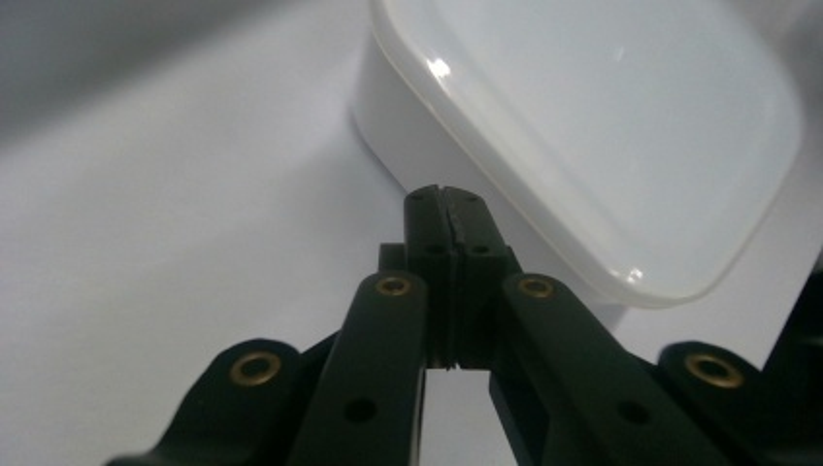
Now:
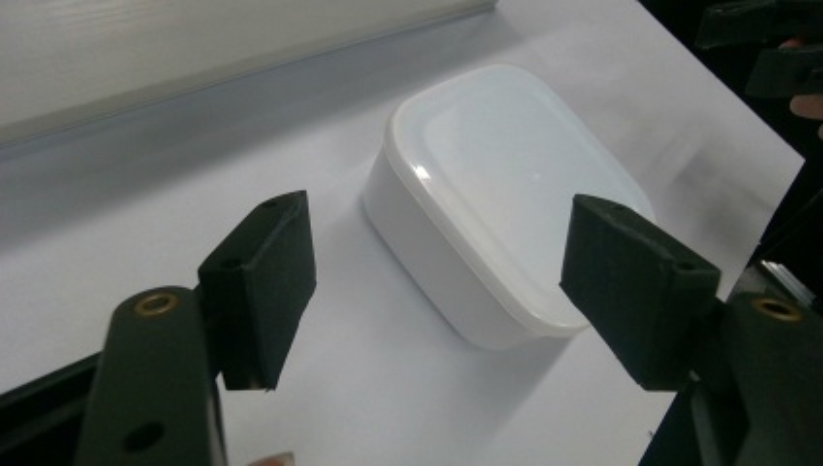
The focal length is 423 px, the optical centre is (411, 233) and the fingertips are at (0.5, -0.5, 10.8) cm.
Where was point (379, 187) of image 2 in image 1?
[373, 91]
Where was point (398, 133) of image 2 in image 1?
[396, 8]
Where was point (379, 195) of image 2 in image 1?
[374, 103]
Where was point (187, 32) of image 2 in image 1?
out of view
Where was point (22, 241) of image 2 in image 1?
out of view
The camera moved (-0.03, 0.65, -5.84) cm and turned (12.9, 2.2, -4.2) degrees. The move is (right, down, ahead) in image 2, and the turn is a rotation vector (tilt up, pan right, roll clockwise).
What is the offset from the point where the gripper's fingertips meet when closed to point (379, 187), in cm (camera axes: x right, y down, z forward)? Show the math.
Same point in image 1: (373, 91)
Lens distortion: small
Without the rotation = (373, 91) rotated by (-12.9, -2.2, 4.2) degrees = (365, 188)
Disparity in x = 365 - 379 = -14 px
Pixels from centre = 365 - 411 = -46 px
Depth = (focal length × move right - pixels from centre × move ahead) / disparity = (423 × (-0.03) - (-46) × (-5.84)) / (-14) = (-12.69 - 268.64) / (-14) = -281.33 / (-14) = 20.1 cm
Right of the camera = (x - centre x) × depth / focal length = (379 - 411) × 20.1 / 423 = -1.5 cm
Down from the camera = (y - centre y) × depth / focal length = (187 - 233) × 20.1 / 423 = -2.2 cm
From the fingertips = (right, down, depth) - fingertips = (-1.5, -2.2, 20.1) - (0.5, -0.5, 10.8) = (-2.0, -1.7, 9.3) cm
Would closing now pinch that exact spot? no
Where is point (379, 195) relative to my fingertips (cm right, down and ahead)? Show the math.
Same point in image 1: (374, 103)
Lens distortion: small
Without the rotation = (374, 103) rotated by (-12.9, -2.2, 4.2) degrees = (365, 199)
Disparity in x = 365 - 379 = -14 px
Pixels from centre = 365 - 411 = -46 px
Depth = (focal length × move right - pixels from centre × move ahead) / disparity = (423 × (-0.03) - (-46) × (-5.84)) / (-14) = (-12.69 - 268.64) / (-14) = -281.33 / (-14) = 20.1 cm
Right of the camera = (x - centre x) × depth / focal length = (379 - 411) × 20.1 / 423 = -1.5 cm
Down from the camera = (y - centre y) × depth / focal length = (195 - 233) × 20.1 / 423 = -1.8 cm
From the fingertips = (right, down, depth) - fingertips = (-1.5, -1.8, 20.1) - (0.5, -0.5, 10.8) = (-2.0, -1.3, 9.3) cm
Would closing now pinch that exact spot? no
